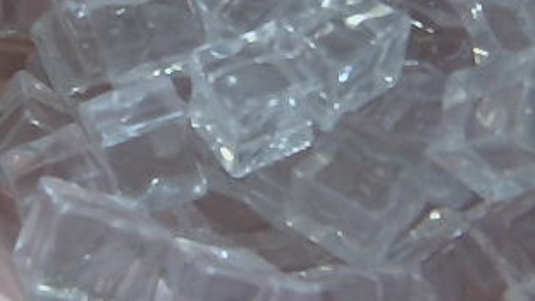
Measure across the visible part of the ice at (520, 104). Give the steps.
Physical size ≈ 3.1 cm
Edges: (499, 198), (533, 49)
Size in the image = √((533 − 499)² + (198 − 49)²) = 153 px
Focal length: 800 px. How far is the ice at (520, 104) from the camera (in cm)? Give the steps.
Depth = focal length × physical size ÷ size in the image = 800 × 3.1 ÷ 153 = 16.2 cm
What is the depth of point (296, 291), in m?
0.149
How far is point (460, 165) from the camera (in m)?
0.164
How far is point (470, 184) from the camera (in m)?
0.164
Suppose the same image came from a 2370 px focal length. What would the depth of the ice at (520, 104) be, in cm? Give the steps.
Depth = focal length × physical size ÷ size in the image = 2370 × 3.1 ÷ 153 = 48.0 cm
